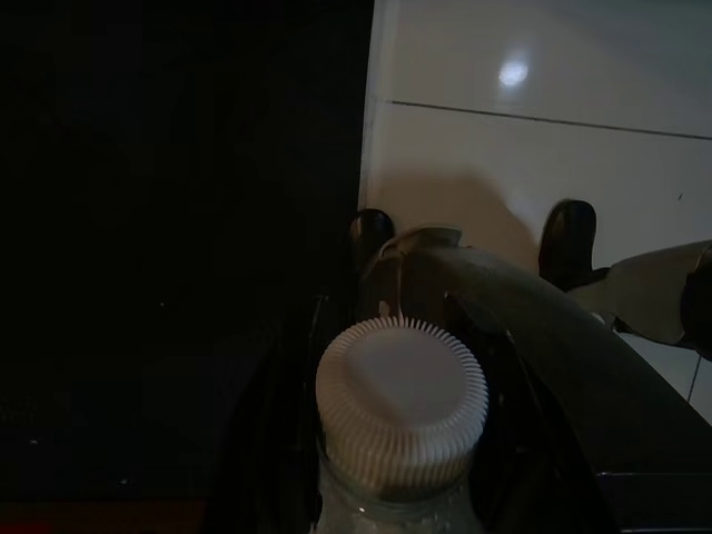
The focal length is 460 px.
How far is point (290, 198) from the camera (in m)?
0.556
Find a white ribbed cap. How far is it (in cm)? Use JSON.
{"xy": [402, 388], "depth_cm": 7.2}
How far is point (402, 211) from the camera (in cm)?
57.4
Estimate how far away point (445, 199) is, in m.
0.574
